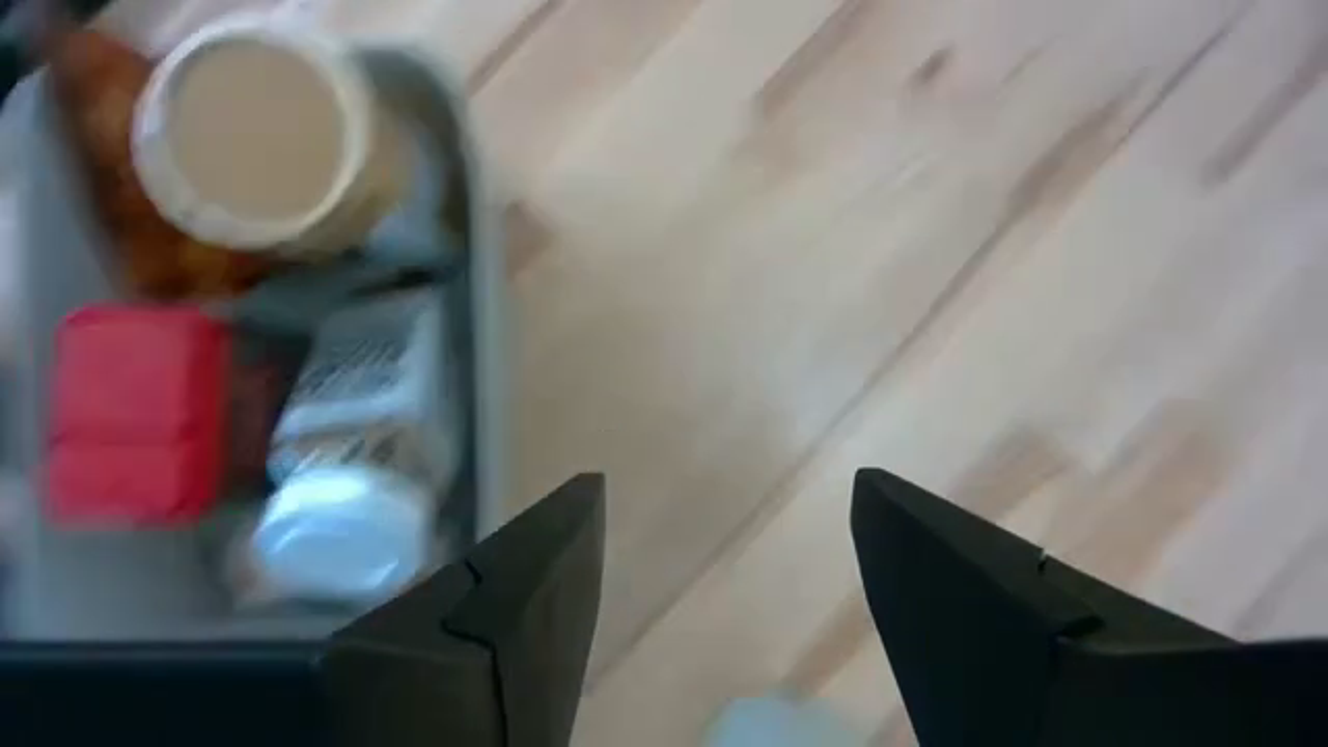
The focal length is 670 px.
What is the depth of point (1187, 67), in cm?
29.3
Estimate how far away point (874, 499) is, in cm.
9.6
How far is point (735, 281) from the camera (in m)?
0.29
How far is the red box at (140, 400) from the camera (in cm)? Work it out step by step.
Physical size ~ 6.6 cm
Endpoints: (140, 306), (140, 523)
Size in the image = 523 - 306 = 217 px
Distance from the camera = focal length * physical size / size in the image = 670 * 6.6 / 217 = 20.4 cm
